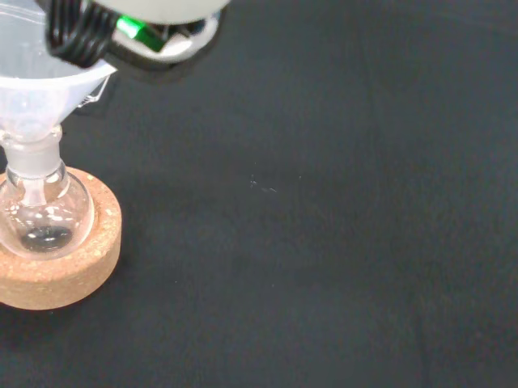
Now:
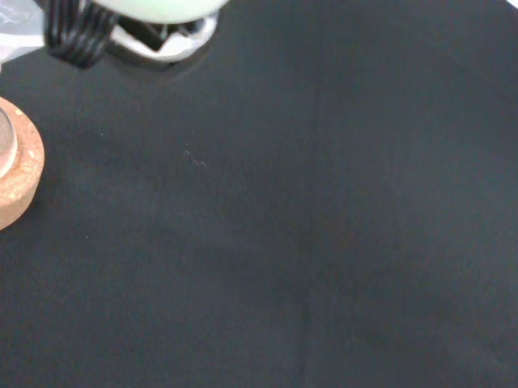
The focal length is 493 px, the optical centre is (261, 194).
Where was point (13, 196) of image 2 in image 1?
[98, 254]
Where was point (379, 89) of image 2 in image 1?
[436, 79]
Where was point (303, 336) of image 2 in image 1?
[419, 345]
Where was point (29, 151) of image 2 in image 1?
[106, 210]
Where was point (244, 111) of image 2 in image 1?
[302, 132]
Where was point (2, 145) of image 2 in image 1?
[81, 210]
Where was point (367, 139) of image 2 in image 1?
[436, 130]
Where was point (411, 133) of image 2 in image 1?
[483, 114]
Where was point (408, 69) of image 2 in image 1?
[461, 53]
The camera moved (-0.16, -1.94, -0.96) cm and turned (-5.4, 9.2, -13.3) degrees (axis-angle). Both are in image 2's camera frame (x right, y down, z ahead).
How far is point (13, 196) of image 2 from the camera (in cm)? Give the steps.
Match in image 1: (98, 254)
Lens distortion: small
Without the rotation = (98, 254) rotated by (5.4, -9.2, 13.3) degrees = (1, 159)
Shift in y = 159 − 196 = -37 px
Pixels from centre = 159 − 194 = -35 px
Depth = (focal length × move down − pixels from centre × move ahead) / shift = (493 × (-1.94) − (-35) × (-0.96)) / (-37) = (-956.42 − 33.6) / (-37) = -990.02 / (-37) = 26.8 cm
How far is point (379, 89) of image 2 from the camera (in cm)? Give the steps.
Match in image 1: (436, 79)
Lens distortion: small
Without the rotation = (436, 79) rotated by (5.4, -9.2, 13.3) degrees = (381, 70)
Shift in y = 70 − 89 = -19 px
Pixels from centre = 70 − 194 = -124 px
Depth = (focal length × move down − pixels from centre × move ahead) / shift = (493 × (-1.94) − (-124) × (-0.96)) / (-19) = (-956.42 − 119.04) / (-19) = -1075.46 / (-19) = 56.6 cm
